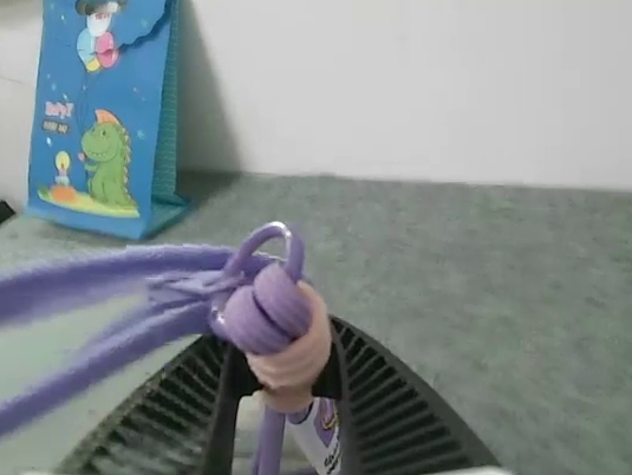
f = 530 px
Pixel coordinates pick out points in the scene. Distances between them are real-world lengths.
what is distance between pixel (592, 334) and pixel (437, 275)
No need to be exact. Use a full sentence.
Pixel (592, 334) and pixel (437, 275) are 0.11 metres apart.
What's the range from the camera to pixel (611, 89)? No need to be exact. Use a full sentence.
Pixel (611, 89) sits 0.39 metres from the camera.
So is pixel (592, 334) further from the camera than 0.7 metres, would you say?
nope
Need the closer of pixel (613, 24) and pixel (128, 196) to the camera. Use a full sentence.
The nearer to the camera, of pixel (613, 24) and pixel (128, 196), is pixel (613, 24).
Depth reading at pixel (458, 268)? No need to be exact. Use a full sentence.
From the lens, pixel (458, 268) is about 0.40 metres away.
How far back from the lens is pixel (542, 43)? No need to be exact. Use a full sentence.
The camera sees pixel (542, 43) at a depth of 0.40 metres.
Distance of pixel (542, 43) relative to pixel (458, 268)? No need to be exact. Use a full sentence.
A straight line from pixel (458, 268) to pixel (542, 43) would be 0.18 metres long.
